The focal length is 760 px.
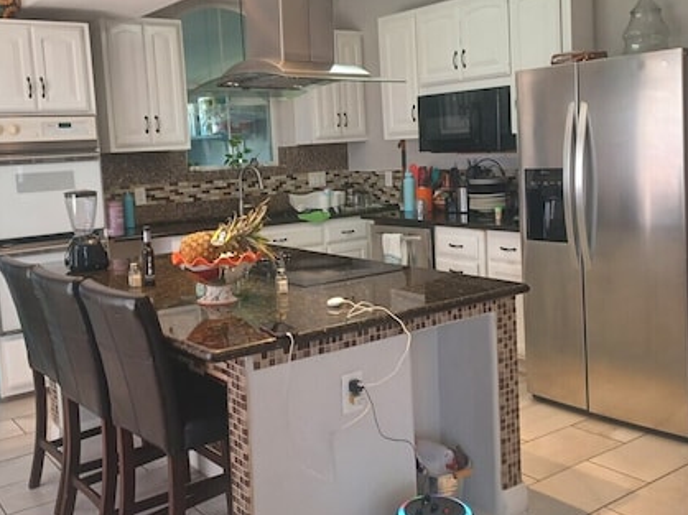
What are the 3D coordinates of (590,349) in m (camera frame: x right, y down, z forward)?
(1.21, 0.45, 3.77)

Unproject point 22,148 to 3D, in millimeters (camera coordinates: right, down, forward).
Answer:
(-1882, -636, 4383)

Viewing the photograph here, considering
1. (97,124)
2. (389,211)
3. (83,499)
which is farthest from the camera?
(389,211)

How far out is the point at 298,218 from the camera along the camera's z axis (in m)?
5.56

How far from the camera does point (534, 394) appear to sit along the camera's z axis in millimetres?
4124

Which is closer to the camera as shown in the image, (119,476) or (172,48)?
(119,476)

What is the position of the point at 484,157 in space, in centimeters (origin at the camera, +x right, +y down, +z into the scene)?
(97, -69, 520)

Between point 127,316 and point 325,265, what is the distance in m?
1.30

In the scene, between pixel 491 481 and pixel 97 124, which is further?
pixel 97 124

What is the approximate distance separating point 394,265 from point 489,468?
89 cm

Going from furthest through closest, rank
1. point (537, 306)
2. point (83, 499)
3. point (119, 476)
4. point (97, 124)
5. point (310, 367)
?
point (97, 124), point (537, 306), point (83, 499), point (119, 476), point (310, 367)

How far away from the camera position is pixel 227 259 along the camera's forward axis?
2.60 m

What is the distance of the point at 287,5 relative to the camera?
128 inches

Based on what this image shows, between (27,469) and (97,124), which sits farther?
(97,124)

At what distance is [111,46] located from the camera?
477 centimetres

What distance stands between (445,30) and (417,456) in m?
3.05

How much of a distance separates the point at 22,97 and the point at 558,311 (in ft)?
10.6

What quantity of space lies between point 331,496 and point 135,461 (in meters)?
0.84

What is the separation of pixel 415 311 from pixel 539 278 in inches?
67.8

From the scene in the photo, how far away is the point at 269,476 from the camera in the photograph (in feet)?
7.29

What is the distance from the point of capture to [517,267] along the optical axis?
4.33m

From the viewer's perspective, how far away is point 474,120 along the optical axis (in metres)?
4.71

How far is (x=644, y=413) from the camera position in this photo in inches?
142
